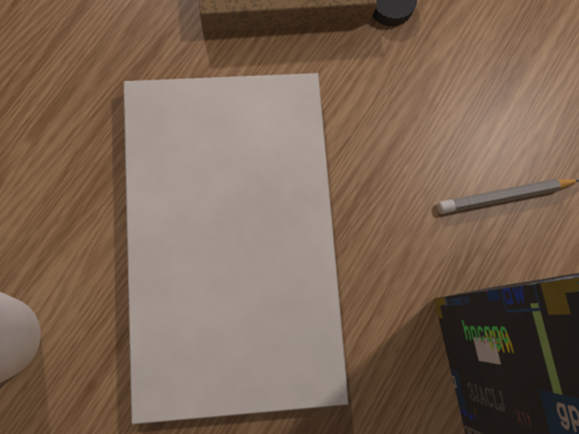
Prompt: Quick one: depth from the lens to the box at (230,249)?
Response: About 0.397 meters.

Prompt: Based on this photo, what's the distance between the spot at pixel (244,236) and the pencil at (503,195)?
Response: About 0.201 meters.

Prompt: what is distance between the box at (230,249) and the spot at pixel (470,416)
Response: About 0.203 meters.

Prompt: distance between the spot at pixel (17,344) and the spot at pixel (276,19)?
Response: About 0.297 meters.

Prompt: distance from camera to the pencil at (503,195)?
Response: About 0.430 meters.

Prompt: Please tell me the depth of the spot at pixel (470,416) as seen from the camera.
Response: About 0.388 meters.

